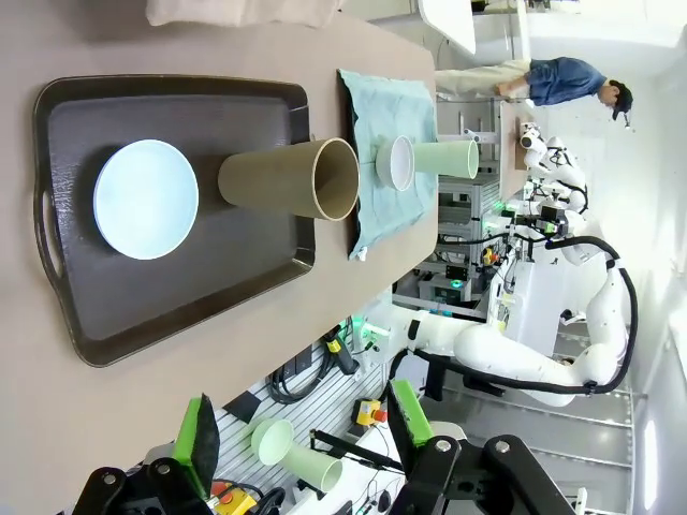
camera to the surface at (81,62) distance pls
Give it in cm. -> It's about 29.2 cm away.
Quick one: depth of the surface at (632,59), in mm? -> Maybe 2821 mm.
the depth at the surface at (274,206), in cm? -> Somewhere near 42.2 cm.
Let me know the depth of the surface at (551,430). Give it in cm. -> Estimated at 334.4 cm.
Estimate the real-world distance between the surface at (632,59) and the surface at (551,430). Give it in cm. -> Close to 403.7 cm.
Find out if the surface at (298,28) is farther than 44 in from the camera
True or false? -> false
